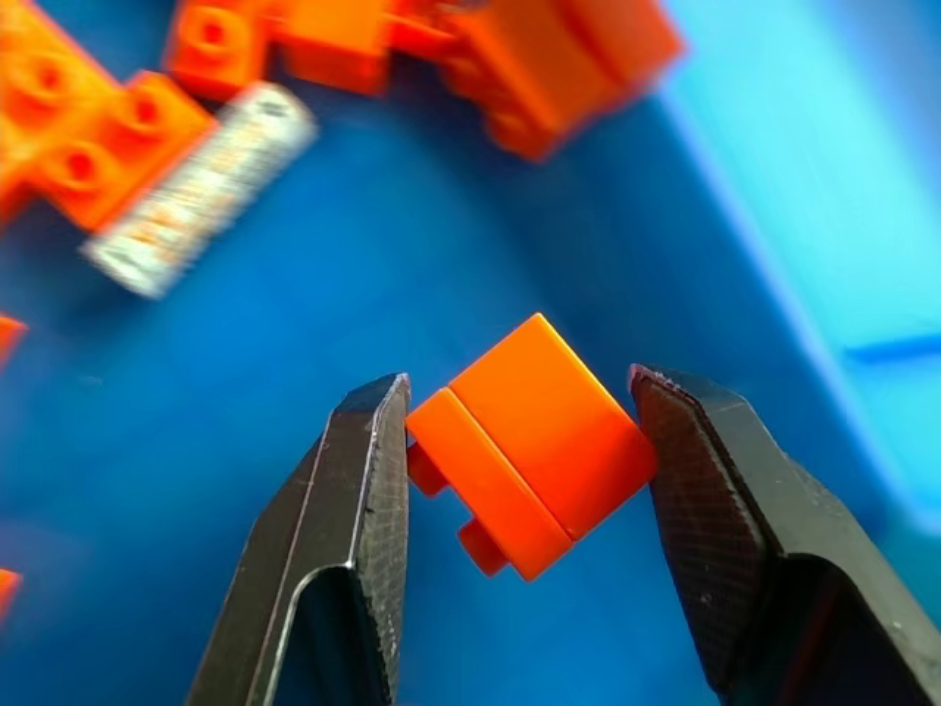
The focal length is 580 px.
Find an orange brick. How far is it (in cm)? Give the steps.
Location: (556, 425)
Endpoints: (495, 348), (621, 503)
Size in the image = √((621 - 495)² + (503 - 348)²) = 200 px
True size ≈ 3.2 cm
Distance from the camera = focal length · true size / size in the image = 580 · 3.2 / 200 = 9.3 cm
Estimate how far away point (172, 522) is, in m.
0.119
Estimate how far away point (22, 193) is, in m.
0.117
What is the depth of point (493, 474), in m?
0.092
